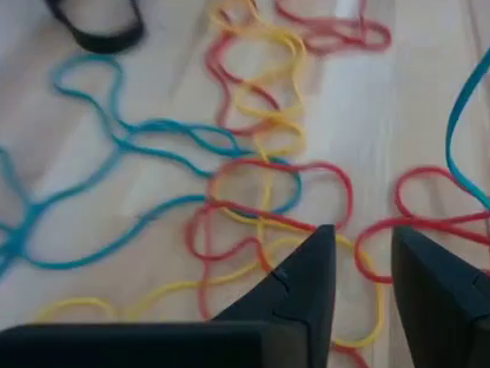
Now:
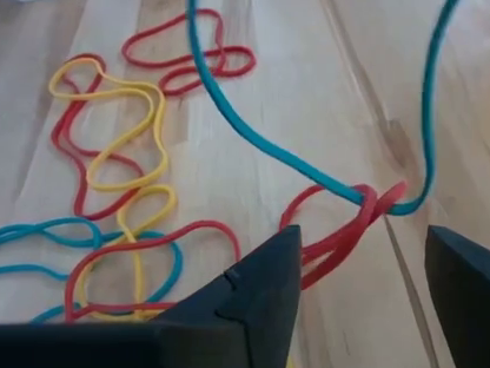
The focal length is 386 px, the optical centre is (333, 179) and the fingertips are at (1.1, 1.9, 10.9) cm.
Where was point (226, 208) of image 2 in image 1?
[346, 160]
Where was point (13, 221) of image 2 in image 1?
[167, 115]
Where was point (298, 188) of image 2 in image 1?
[409, 165]
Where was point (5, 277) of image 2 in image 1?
[156, 159]
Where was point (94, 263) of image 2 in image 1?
[230, 170]
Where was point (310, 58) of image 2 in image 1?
[441, 54]
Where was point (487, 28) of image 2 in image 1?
out of view
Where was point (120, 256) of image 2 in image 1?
[252, 170]
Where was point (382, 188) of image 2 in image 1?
[487, 185]
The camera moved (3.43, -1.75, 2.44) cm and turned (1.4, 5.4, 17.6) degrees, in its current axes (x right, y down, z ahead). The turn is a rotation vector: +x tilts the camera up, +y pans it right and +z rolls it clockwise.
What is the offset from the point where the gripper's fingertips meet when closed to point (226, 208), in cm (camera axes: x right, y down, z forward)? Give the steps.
Match in image 1: (346, 160)
Lens distortion: small
With the camera's turn undone = (346, 160) rotated by (-1.4, -5.4, -17.6) degrees = (305, 172)
Shift in x = 305 − 226 = 79 px
Pixels from centre = 305 − 333 = -28 px
Depth = (focal length × move right − pixels from centre × move ahead) ÷ shift = (386 × 3.43 − (-28) × 2.44) ÷ 79 = (1323.98 − (-68.32)) ÷ 79 = 1392.3 ÷ 79 = 17.6 cm
Right of the camera = (x − centre x) × depth ÷ focal length = (226 − 333) × 17.6 ÷ 386 = -4.9 cm
Down from the camera = (y − centre y) × depth ÷ focal length = (208 − 179) × 17.6 ÷ 386 = 1.3 cm
Offset = (right, down, depth) − fingertips = (-4.9, 1.3, 17.6) − (1.1, 1.9, 10.9) = (-6.0, -0.6, 6.7) cm
Would the fingertips close on that exact spot? no
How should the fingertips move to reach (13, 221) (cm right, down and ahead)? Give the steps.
Match in image 1: (167, 115)
Lens distortion: small
With the camera's turn undone = (167, 115) rotated by (-1.4, -5.4, -17.6) degrees = (112, 183)
Shift in x = 112 − 13 = 99 px
Pixels from centre = 112 − 333 = -221 px
Depth = (focal length × move right − pixels from centre × move ahead) ÷ shift = (386 × 3.43 − (-221) × 2.44) ÷ 99 = (1323.98 − (-539.24)) ÷ 99 = 1863.22 ÷ 99 = 18.8 cm
Right of the camera ≈ -15.8 cm
Down from the camera ≈ 2.1 cm
Offset = (right, down, depth) − fingertips = (-15.8, 2.1, 18.8) − (1.1, 1.9, 10.9) = (-16.9, 0.2, 7.9) cm
Would the fingertips close on that exact spot? no
